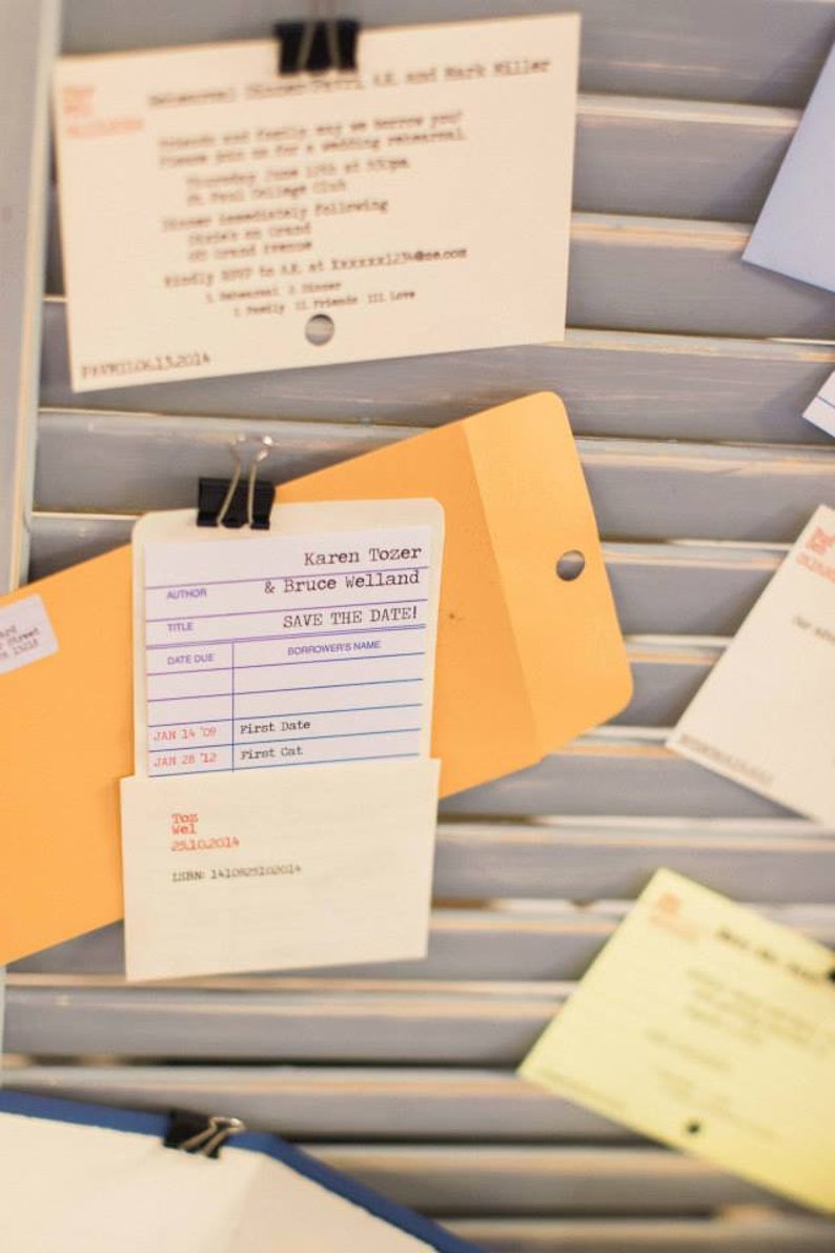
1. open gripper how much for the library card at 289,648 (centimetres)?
7.7 centimetres
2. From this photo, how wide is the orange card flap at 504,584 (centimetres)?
9.2 centimetres
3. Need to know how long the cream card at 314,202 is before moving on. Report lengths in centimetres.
12.4 centimetres
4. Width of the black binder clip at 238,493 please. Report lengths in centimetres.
2.0 centimetres
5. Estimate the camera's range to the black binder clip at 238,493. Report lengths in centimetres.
40.7 centimetres
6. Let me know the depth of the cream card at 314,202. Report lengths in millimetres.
385 millimetres
